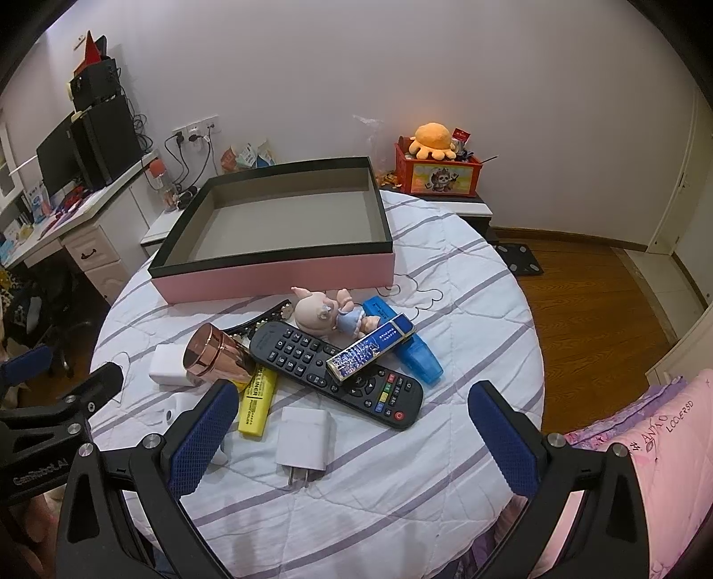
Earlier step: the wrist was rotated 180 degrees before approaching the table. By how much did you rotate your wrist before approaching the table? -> I rotated my wrist 180 degrees.
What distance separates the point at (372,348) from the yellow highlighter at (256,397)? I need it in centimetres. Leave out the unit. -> 10.5
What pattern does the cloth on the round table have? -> It is white with greyish-purple stripes.
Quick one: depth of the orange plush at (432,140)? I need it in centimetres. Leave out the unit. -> 87.9
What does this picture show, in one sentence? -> It shows my open gripper in front of a cloth-covered round table with an empty open box and a cluster of small household items on it.
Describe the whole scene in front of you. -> A round table with a white striped cloth stands in a room, holding an open box and a pile of small items such as a black remote, a pig doll, a white charger and a yellow tube. Behind it are a desk with a monitor on the left and a red box with an orange plush toy on top against the wall. My gripper's two jaws are open at the front, and pink bedding is visible at the lower right.
